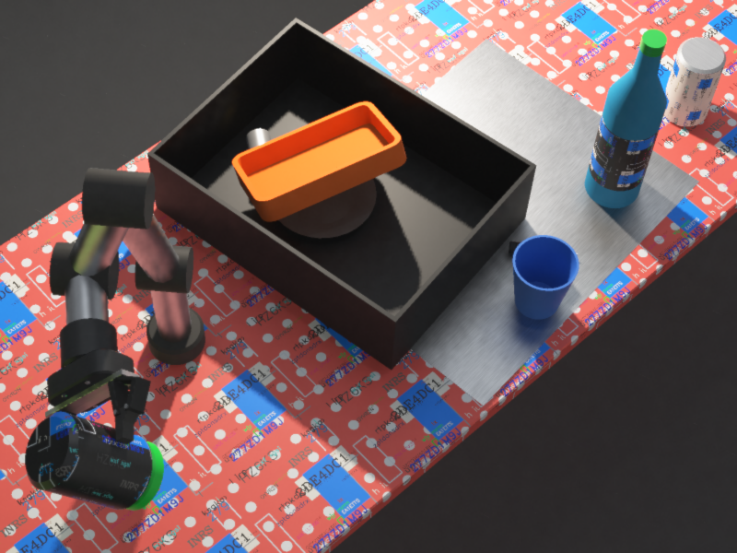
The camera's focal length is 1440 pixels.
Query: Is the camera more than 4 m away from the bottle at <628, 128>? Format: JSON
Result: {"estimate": false}
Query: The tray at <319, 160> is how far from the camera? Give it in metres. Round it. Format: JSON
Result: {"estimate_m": 1.9}
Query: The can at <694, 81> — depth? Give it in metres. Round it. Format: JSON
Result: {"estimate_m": 2.0}
